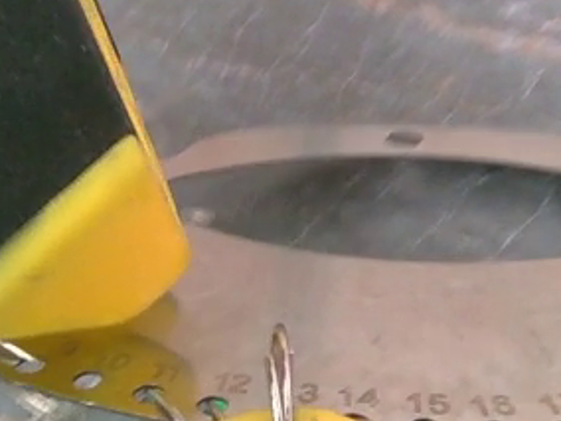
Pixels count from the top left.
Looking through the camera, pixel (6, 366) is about 0.12 m away.
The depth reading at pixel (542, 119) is 0.21 m.
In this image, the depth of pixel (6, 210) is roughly 0.09 m.
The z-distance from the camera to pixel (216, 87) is 0.24 m.
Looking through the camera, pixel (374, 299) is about 0.13 m away.
